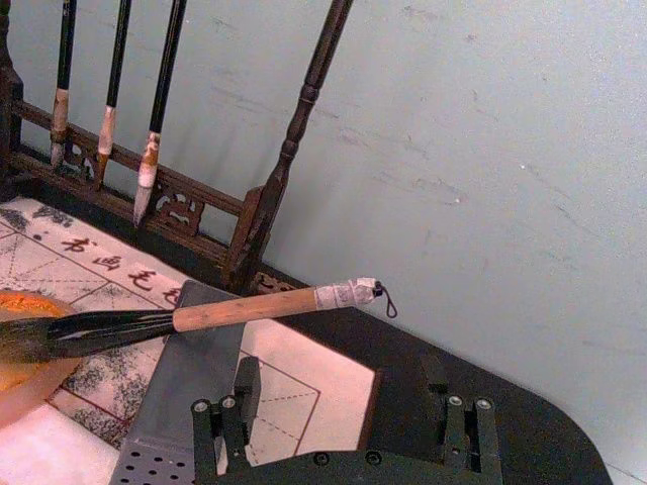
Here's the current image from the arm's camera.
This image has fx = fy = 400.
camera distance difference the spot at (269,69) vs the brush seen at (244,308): 6.8 inches
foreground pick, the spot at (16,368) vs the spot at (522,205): The spot at (16,368)
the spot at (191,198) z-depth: 12.8 inches
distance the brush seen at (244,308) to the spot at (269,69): 10.7 inches
